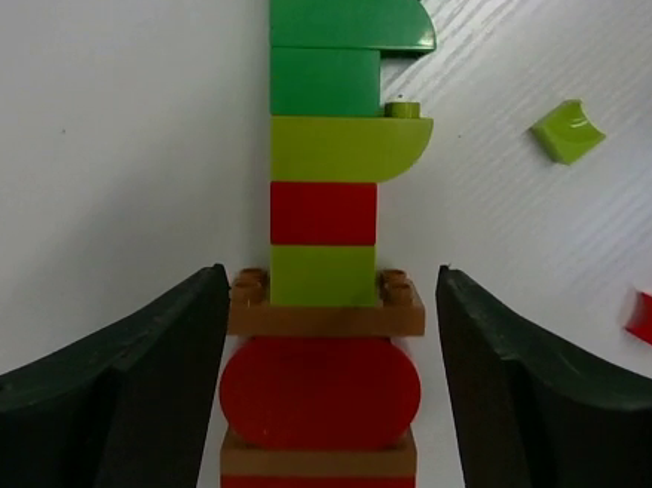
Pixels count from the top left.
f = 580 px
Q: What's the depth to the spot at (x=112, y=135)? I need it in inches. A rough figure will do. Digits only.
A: 8
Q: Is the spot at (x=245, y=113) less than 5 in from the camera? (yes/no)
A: no
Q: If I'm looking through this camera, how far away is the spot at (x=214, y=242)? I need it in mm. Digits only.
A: 205
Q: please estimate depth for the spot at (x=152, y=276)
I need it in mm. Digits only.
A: 208
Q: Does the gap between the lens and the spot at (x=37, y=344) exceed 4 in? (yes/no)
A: yes
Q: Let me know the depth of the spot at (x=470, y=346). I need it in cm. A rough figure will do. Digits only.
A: 11
